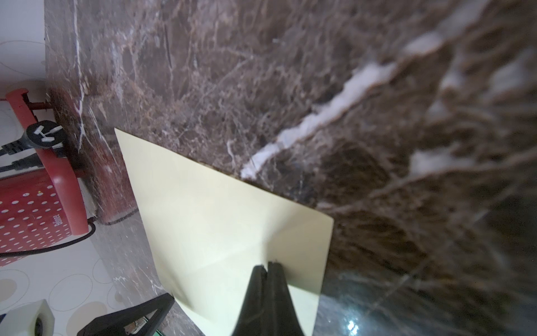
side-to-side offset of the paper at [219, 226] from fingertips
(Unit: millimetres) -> 30 mm to the left to line up with the paper at [219, 226].
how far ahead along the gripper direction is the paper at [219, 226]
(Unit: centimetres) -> The paper at [219, 226] is 2.5 cm ahead.
